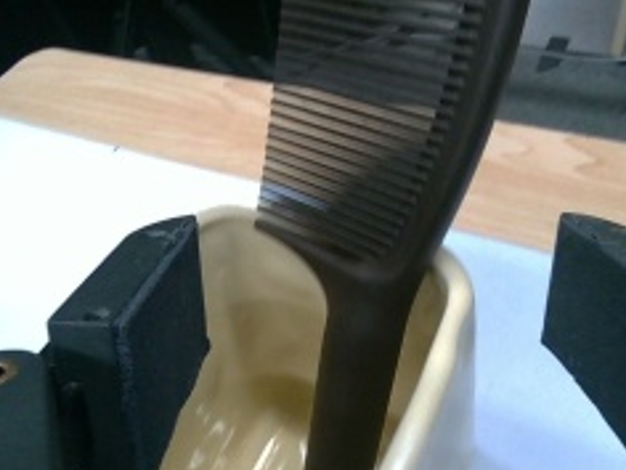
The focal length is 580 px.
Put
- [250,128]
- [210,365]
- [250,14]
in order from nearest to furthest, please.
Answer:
1. [210,365]
2. [250,128]
3. [250,14]

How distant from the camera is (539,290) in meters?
0.238

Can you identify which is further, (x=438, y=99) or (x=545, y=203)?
(x=545, y=203)

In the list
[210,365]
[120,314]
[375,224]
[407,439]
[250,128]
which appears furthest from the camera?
[250,128]

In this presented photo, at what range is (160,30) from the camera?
54.88 inches

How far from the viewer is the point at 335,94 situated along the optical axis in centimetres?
12.7

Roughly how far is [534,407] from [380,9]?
0.517 ft

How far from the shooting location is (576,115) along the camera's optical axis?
120.7cm

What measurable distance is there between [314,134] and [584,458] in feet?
0.495

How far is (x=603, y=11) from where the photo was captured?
139.4 centimetres

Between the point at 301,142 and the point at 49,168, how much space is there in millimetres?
283

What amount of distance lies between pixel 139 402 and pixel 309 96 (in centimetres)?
7.9

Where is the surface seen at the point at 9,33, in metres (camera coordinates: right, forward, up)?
(-0.590, 1.166, 0.392)

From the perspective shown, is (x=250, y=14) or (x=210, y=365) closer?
(x=210, y=365)

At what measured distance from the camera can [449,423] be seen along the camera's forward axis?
12.2cm

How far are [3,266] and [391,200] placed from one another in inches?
10.62

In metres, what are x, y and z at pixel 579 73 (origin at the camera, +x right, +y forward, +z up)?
(0.599, 1.287, 0.362)

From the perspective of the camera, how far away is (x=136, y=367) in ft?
0.248

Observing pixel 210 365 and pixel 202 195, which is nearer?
pixel 210 365

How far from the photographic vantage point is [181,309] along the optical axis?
0.093 metres

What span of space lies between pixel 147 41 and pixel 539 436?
141.1cm

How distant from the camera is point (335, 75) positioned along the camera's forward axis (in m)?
0.126

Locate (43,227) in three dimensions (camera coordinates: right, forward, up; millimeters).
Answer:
(-152, 332, 4)
